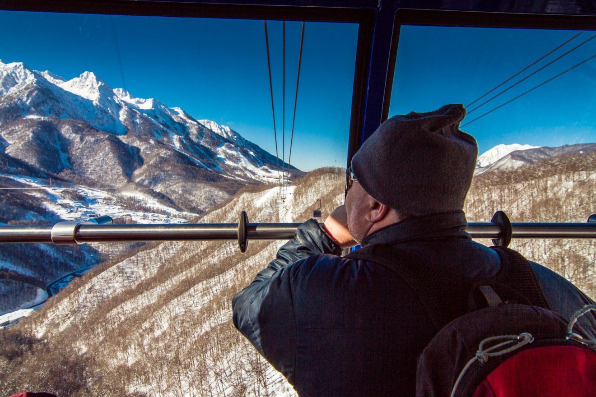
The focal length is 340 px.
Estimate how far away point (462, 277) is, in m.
0.560
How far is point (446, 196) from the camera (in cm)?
63.5
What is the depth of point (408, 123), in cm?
63.5
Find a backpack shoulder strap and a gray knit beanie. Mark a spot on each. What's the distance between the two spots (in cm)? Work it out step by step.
Backpack shoulder strap: at (422, 281), depth ≈ 55.5 cm
Gray knit beanie: at (418, 161), depth ≈ 62.7 cm
Gap across the image ≈ 20.2 cm
Depth gap = 62.7 − 55.5 = 7.2 cm
Total distance = √(gap across the image² + depth gap²) = √(20.2² + 7.2²) = 21.4 cm
